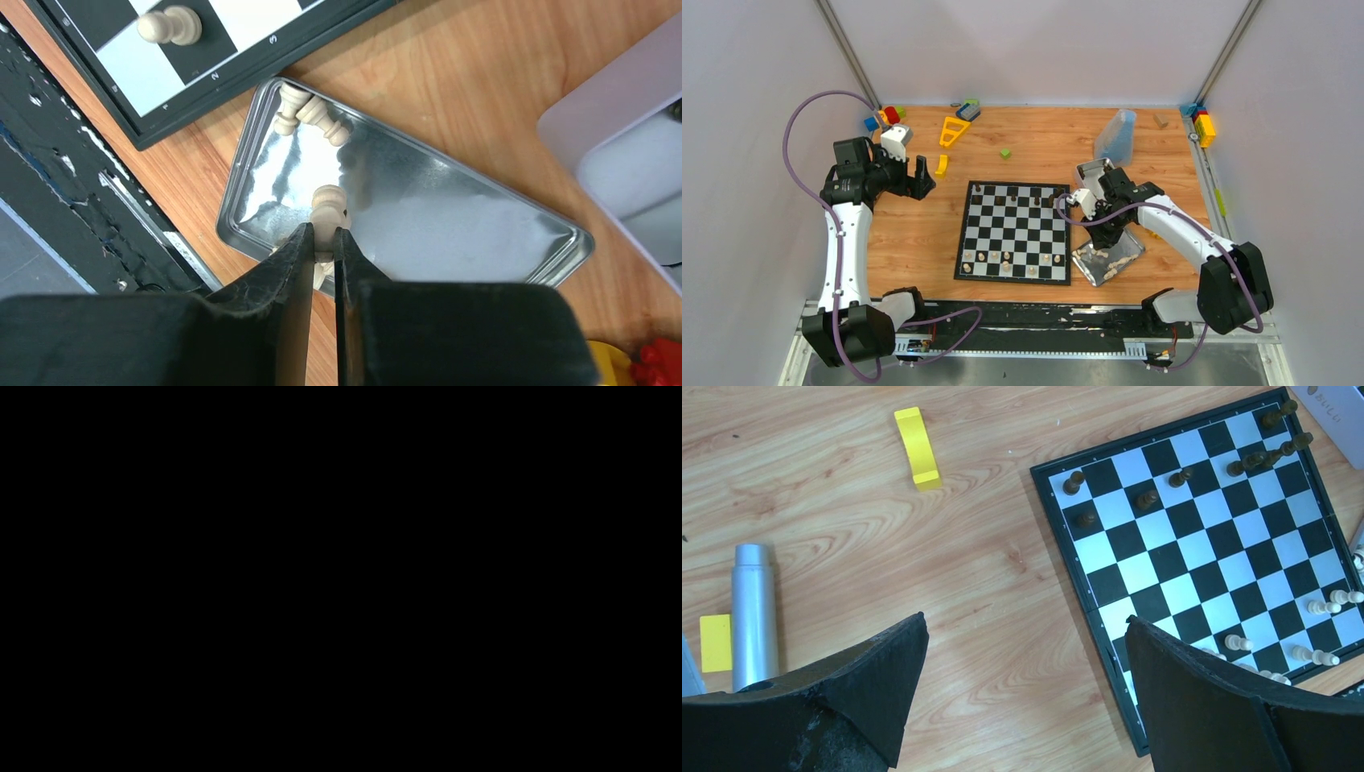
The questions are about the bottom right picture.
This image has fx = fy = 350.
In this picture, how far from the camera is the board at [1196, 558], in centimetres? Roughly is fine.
Roughly 37 cm.
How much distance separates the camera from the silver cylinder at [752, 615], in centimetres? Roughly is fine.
Roughly 31 cm.
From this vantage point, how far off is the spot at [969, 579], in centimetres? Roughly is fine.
Roughly 36 cm.
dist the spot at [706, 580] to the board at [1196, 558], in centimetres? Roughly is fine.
Roughly 49 cm.
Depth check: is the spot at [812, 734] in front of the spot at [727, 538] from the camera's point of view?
Yes.
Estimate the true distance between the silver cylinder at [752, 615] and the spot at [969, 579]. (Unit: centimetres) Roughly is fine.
Roughly 20 cm.
